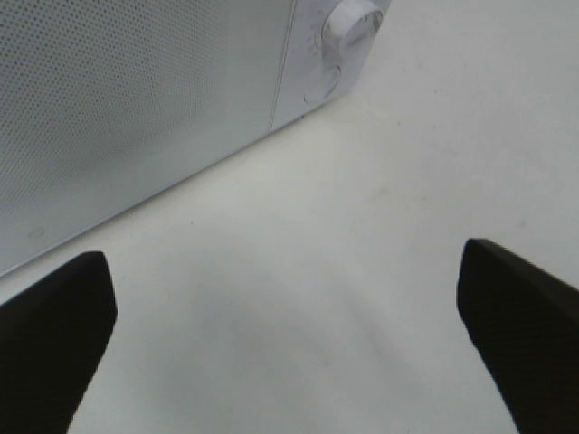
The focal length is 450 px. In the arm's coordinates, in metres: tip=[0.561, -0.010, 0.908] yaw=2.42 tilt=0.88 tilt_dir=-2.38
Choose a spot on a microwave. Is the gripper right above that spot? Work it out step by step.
Microwave: at (128, 95)
Going straight down, the gripper lands at: (248, 386)
Gap right in the image ≈ -0.069 m
Gap up in the image ≈ 0.111 m
Image right, in the arm's axes = (cos(yaw), sin(yaw)) = (cos(2.42), sin(2.42)) = (-0.751, 0.661)
Image up, in the arm's axes = (-sin(yaw), cos(yaw)) = (-0.661, -0.751)
Move = gap right × image right + gap up × image up = -0.069 × (-0.751, 0.661) + 0.111 × (-0.661, -0.751) = (-0.022, -0.129) m
Goal = tip + move = (0.561, -0.010) + (-0.022, -0.129) = (0.539, -0.139) m
Length of the move = √((-0.022)² + (-0.129)²) = 0.131 m
Lined up (within 0.02 m)? 0.131 ≥ 0.02, so no
